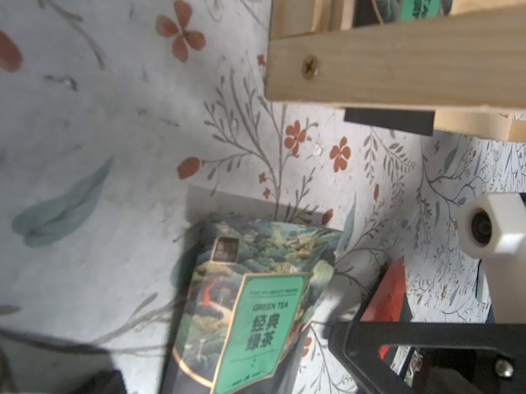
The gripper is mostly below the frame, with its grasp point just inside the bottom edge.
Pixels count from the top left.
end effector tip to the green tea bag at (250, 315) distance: 1.2 in
